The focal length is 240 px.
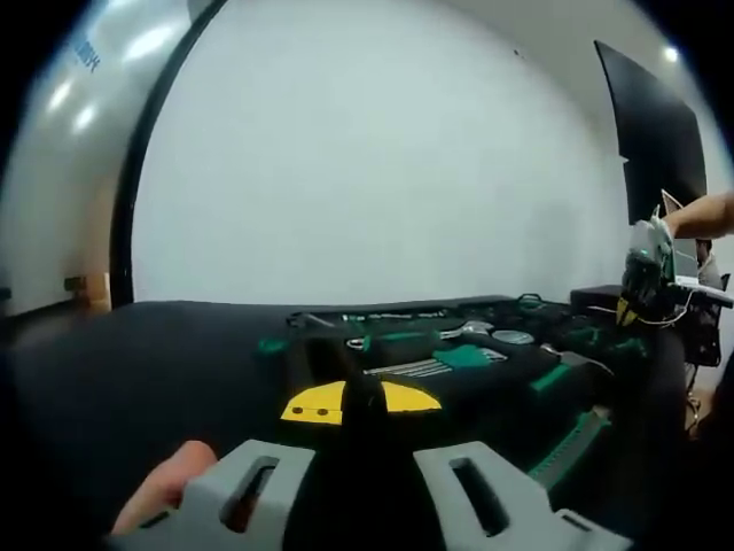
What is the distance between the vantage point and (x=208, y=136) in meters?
0.48

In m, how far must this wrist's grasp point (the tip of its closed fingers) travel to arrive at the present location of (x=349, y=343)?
0.12

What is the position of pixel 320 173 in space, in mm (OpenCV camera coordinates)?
(-136, -268, 597)

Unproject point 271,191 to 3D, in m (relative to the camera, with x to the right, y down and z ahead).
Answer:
(-0.258, -0.214, 0.560)

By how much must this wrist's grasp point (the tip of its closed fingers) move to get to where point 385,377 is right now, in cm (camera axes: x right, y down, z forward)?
(1.3, 2.4, 4.3)

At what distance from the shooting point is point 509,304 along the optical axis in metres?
0.48

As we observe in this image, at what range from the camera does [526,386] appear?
139 mm

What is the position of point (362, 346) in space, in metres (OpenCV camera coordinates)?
(-0.009, 0.071, 0.237)

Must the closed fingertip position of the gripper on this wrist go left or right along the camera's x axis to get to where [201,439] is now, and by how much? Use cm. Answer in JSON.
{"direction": "left", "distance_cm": 8.1}

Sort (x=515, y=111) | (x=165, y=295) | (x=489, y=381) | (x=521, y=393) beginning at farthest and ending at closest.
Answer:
(x=515, y=111) → (x=165, y=295) → (x=489, y=381) → (x=521, y=393)

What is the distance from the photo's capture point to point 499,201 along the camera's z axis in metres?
0.81

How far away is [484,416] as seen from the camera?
0.373 ft

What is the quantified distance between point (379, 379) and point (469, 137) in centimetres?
90.0

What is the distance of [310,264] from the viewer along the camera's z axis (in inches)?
24.03

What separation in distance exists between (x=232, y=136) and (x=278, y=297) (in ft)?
1.54

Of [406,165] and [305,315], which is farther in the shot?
[406,165]

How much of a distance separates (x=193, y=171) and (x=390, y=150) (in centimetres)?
57.1

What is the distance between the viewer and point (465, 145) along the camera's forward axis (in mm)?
740

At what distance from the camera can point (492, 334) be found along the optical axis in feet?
0.87

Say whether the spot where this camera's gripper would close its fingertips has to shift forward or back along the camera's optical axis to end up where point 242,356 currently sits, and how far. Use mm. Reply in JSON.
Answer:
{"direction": "forward", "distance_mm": 68}

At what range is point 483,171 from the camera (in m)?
0.77

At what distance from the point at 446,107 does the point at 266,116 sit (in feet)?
2.04

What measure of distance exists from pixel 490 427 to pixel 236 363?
195mm

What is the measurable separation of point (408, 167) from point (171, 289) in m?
0.77

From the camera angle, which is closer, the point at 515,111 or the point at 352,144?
the point at 352,144

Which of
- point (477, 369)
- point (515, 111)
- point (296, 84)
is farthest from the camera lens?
point (515, 111)
